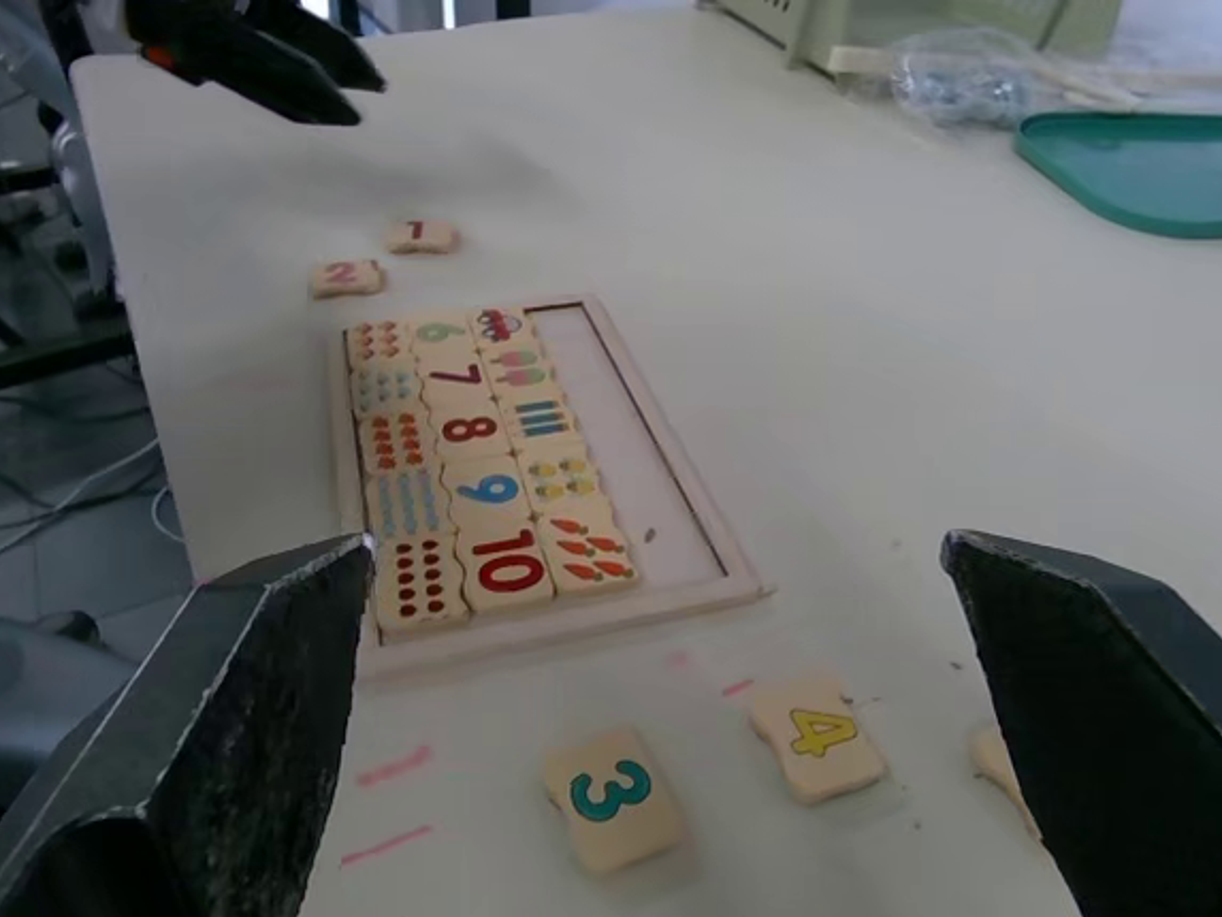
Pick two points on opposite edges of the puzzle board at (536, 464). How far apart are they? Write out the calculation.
Actual size ≈ 12.9 cm
Edge pixels: (340, 506), (674, 435)
Apparent size = sqrt((674 - 340)^2 + (506 - 435)^2) = 341 px
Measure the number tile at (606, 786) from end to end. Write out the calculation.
Actual size ≈ 3.4 cm
Edge pixels: (586, 742), (639, 858)
Apparent size = sqrt((639 - 586)^2 + (858 - 742)^2) = 128 px
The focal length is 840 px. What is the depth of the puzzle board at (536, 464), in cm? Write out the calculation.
Distance from the camera = focal length * actual size / apparent size = 840 * 12.9 / 341 = 31.8 cm
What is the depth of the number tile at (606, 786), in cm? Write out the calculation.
Distance from the camera = focal length * actual size / apparent size = 840 * 3.4 / 128 = 22.3 cm
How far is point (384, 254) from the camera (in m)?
0.437
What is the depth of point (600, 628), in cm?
26.1
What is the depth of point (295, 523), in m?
0.294
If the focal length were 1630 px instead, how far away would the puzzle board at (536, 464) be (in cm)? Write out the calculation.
Distance from the camera = focal length * actual size / apparent size = 1630 * 12.9 / 341 = 61.7 cm
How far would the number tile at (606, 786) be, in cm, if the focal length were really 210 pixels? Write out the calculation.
Distance from the camera = focal length * actual size / apparent size = 210 * 3.4 / 128 = 5.6 cm
